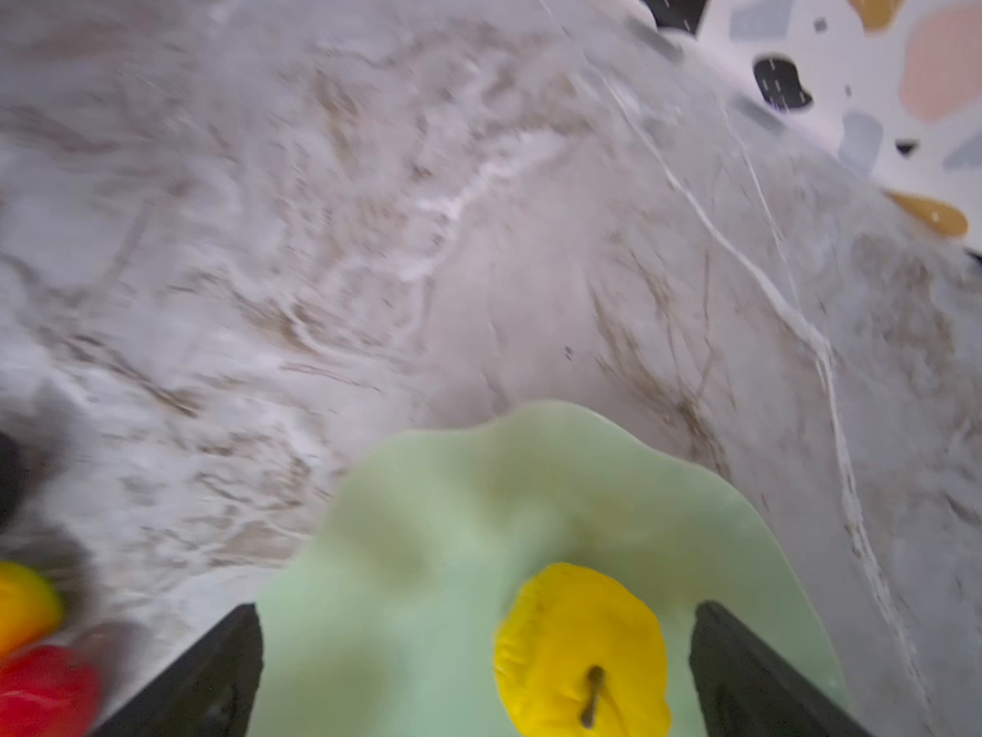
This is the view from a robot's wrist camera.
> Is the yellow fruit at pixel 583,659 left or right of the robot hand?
right
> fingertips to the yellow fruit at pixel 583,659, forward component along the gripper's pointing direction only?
around 0.035 metres
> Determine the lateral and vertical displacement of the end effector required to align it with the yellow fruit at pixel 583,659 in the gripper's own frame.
right by 0.038 metres / down by 0.067 metres
